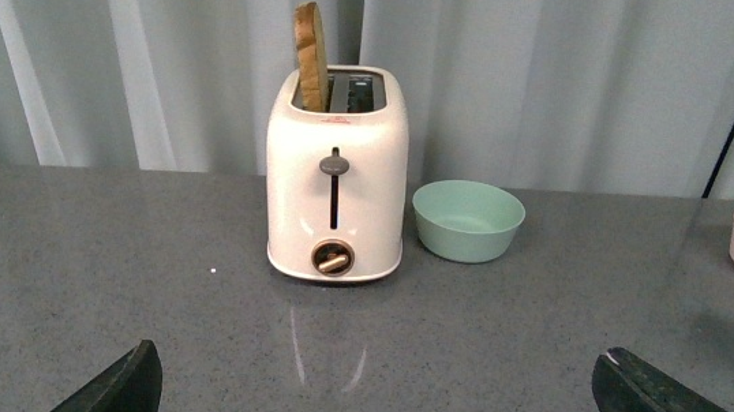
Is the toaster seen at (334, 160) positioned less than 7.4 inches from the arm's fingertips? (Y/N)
N
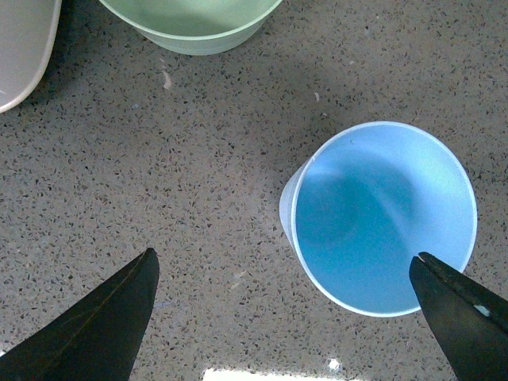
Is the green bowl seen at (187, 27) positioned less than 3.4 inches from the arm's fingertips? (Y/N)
N
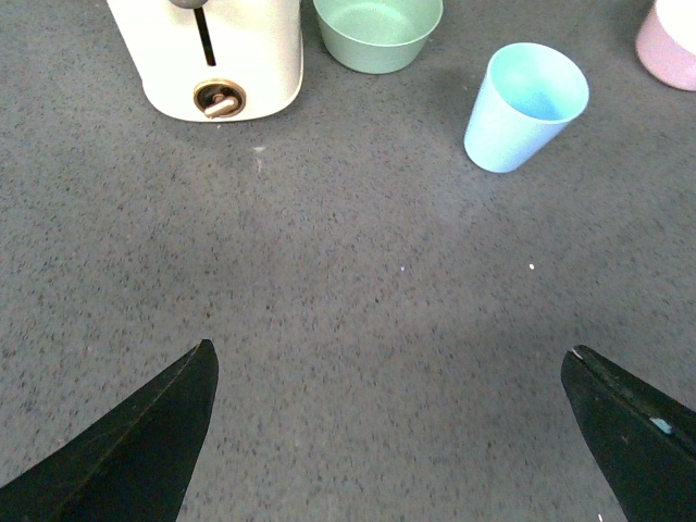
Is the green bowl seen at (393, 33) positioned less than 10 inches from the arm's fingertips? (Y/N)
N
